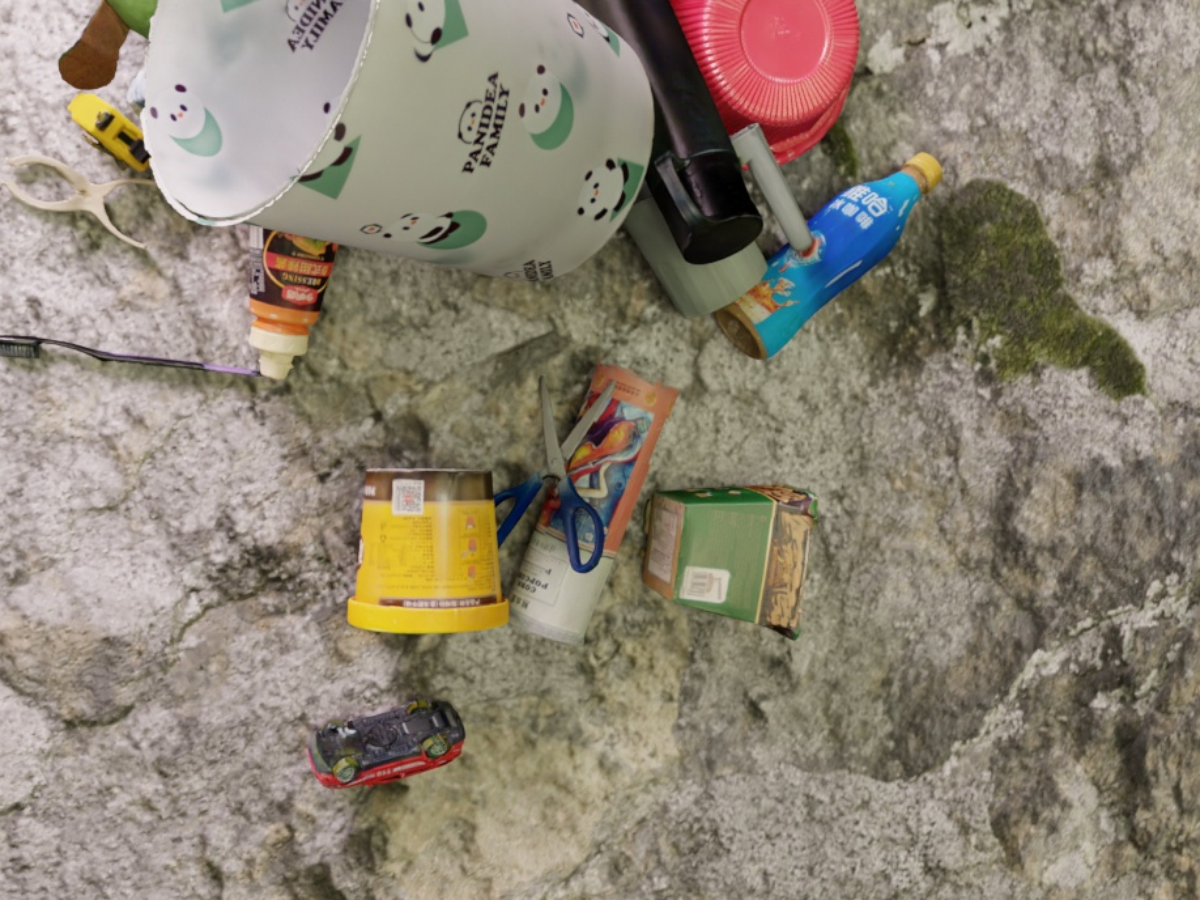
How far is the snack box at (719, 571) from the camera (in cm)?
95.8
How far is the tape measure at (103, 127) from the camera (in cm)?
79.8
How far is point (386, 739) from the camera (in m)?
0.906
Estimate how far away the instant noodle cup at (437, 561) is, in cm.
88.4
